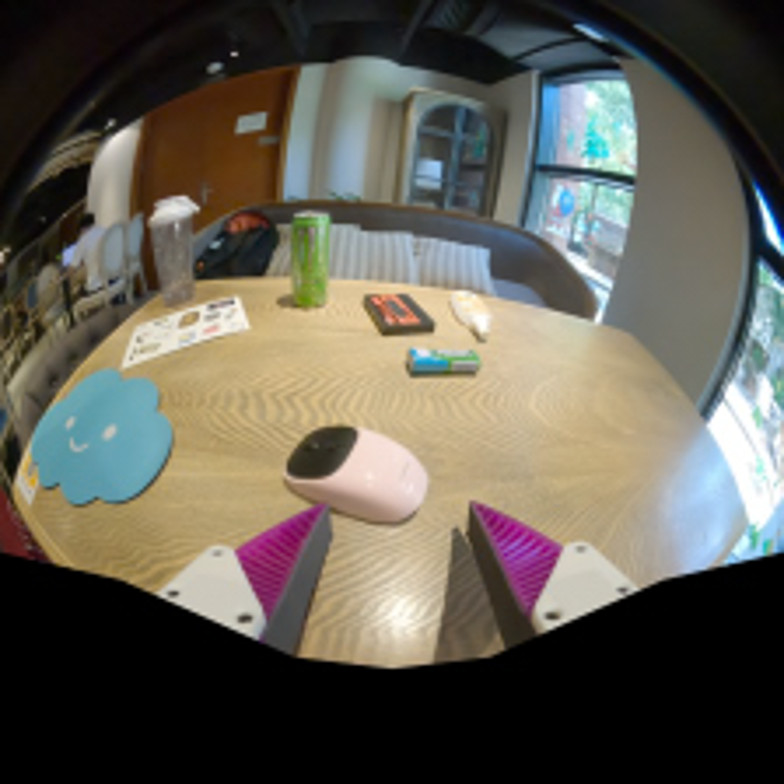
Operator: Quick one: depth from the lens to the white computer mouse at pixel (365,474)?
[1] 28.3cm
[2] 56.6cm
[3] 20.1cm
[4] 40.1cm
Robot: [3]
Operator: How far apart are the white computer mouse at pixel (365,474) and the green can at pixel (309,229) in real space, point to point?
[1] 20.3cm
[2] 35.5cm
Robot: [2]
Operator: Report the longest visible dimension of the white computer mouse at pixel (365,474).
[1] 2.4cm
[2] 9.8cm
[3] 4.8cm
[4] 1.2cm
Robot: [2]
